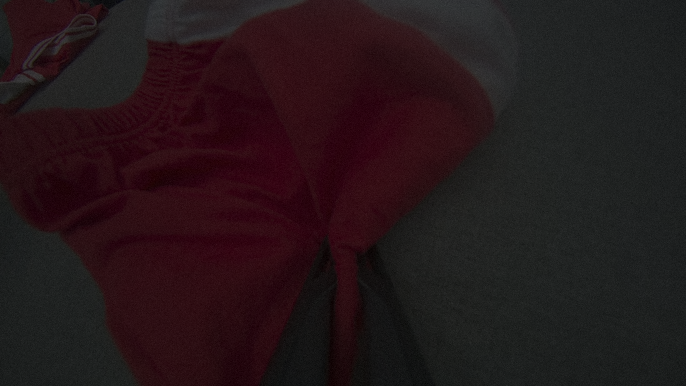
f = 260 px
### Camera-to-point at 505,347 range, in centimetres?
8.1 cm

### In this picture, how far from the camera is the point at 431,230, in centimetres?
10.3 cm

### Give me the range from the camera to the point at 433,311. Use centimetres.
9.2 cm

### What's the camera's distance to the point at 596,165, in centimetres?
9.5 cm

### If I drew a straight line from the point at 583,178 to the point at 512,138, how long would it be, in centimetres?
3.0 cm

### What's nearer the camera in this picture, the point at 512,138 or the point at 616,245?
the point at 616,245

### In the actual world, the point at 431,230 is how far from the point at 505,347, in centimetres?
4.5 cm

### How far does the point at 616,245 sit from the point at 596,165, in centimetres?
3.2 cm

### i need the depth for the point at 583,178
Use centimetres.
9.4 cm

